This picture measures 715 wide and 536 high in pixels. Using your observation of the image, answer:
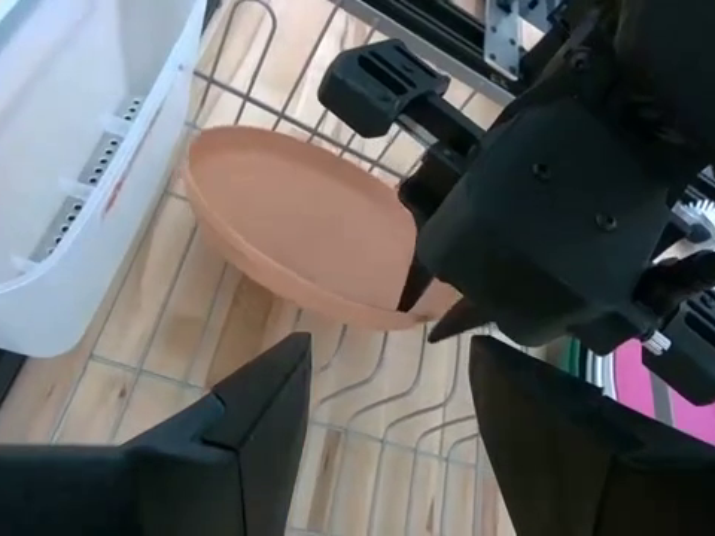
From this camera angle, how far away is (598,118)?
0.448 ft

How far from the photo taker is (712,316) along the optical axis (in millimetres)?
167

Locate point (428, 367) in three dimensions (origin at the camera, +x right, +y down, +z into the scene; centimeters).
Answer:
(5.6, 7.9, 38.5)

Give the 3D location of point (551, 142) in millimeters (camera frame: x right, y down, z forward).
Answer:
(52, -33, 129)

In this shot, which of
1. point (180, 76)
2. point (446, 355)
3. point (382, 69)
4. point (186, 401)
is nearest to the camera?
point (382, 69)

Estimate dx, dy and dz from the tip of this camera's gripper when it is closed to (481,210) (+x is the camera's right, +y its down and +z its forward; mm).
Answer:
(22, -34, 10)

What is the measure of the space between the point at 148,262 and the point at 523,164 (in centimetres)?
25.6

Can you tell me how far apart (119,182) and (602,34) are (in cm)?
17.5

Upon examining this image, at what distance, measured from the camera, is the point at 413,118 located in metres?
0.191

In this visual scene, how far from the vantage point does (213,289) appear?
0.323 metres

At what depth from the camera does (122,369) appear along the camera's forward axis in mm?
277

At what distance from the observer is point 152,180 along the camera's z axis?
0.266 m

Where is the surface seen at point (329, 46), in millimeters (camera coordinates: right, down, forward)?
(-28, -222, 485)

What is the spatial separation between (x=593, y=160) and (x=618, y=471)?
0.312ft

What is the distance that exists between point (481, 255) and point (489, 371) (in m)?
0.041

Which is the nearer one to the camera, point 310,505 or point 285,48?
point 310,505

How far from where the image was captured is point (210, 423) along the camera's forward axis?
63 millimetres

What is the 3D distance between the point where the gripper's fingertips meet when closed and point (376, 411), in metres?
0.252

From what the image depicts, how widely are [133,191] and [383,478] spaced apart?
244 mm

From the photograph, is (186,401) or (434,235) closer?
(434,235)

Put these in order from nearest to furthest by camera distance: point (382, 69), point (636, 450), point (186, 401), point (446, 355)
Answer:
point (636, 450) < point (382, 69) < point (186, 401) < point (446, 355)

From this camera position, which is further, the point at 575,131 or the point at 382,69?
the point at 382,69

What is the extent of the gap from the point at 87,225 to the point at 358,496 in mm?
244

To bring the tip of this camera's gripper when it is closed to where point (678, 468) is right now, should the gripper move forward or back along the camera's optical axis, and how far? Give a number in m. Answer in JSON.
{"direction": "back", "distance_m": 0.061}

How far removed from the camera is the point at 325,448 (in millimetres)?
318

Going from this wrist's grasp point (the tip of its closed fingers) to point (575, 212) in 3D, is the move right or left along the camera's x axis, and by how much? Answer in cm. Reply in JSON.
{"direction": "right", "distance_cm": 4.7}

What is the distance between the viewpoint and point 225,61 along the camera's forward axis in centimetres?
41.2
